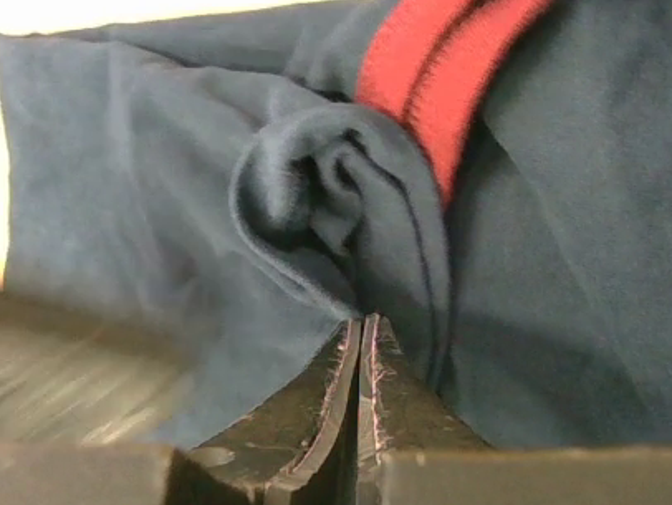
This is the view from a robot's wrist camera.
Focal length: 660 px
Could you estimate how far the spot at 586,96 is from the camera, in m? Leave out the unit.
0.118
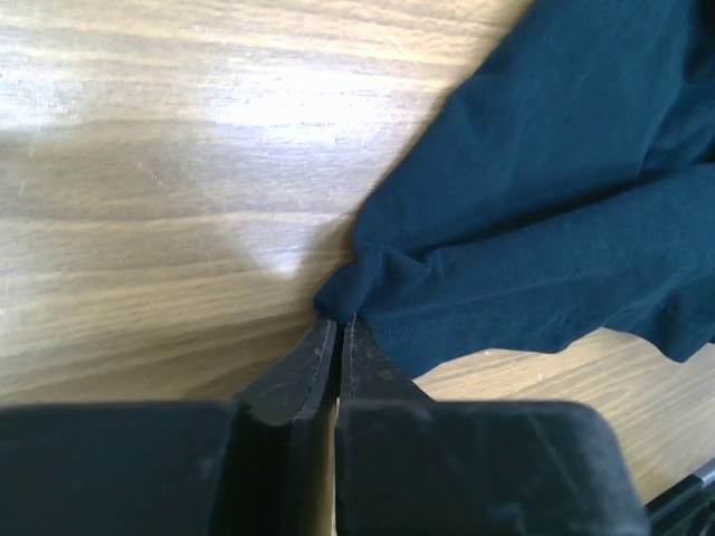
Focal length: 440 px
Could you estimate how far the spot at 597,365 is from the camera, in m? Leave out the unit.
0.252
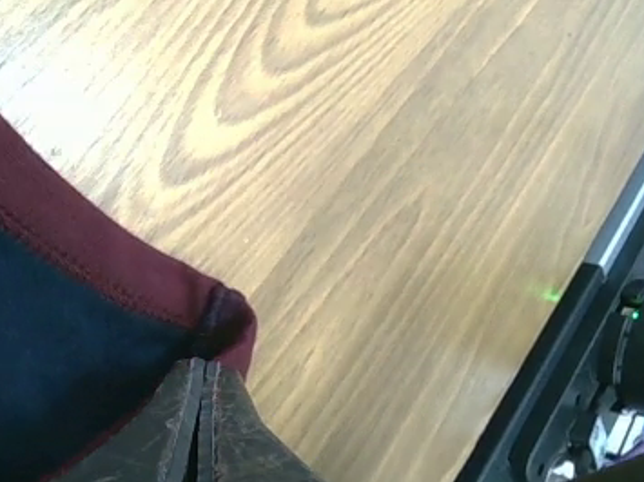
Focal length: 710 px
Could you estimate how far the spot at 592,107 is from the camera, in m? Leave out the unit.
0.330
